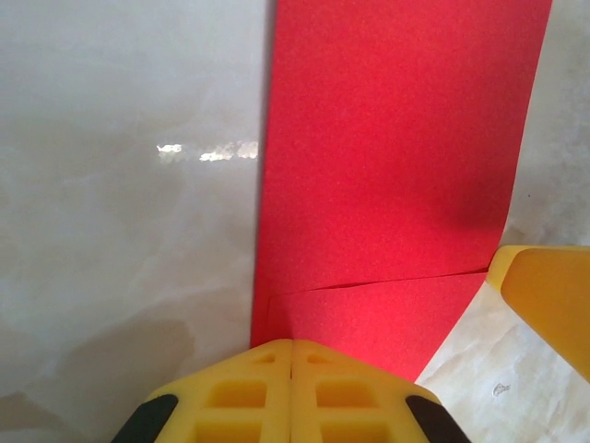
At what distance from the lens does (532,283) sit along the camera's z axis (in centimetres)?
11.5

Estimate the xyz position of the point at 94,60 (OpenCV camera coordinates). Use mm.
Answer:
(-33, -27, 60)

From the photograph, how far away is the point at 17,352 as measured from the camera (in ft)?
0.21

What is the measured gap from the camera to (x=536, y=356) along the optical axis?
0.17 m

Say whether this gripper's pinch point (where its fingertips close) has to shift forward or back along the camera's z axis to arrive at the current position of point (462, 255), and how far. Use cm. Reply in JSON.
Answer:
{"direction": "forward", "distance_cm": 3.0}

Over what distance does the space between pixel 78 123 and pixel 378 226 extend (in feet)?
0.24

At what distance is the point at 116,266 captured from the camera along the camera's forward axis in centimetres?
6.9

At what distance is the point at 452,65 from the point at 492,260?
73 millimetres

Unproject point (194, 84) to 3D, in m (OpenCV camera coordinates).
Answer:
(-0.018, -0.027, 0.069)

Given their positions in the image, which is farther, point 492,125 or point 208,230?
point 492,125

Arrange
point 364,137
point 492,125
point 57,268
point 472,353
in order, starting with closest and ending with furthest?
point 57,268, point 364,137, point 492,125, point 472,353

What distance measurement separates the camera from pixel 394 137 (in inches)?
3.77

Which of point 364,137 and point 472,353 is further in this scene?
point 472,353

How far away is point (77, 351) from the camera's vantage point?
0.07 metres

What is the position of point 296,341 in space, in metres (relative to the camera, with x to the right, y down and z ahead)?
(0.002, 0.028, 0.088)

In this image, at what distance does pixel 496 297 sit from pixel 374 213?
0.08 meters

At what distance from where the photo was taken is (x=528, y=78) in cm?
12.0

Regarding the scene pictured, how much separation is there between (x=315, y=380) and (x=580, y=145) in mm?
151

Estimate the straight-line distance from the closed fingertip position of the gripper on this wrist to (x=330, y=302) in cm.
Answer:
1.7

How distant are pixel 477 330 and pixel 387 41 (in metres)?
0.11

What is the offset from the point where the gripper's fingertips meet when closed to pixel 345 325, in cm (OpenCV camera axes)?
(1.5, -0.6, 0.9)

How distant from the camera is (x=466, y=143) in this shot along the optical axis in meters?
0.11

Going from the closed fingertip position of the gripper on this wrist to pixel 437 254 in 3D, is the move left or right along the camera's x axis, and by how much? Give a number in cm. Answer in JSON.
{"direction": "right", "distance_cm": 4.7}

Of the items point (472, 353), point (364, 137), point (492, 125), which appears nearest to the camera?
point (364, 137)

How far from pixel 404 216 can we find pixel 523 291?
5.2 centimetres

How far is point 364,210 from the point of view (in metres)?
0.10

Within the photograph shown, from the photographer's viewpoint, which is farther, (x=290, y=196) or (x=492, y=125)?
(x=492, y=125)
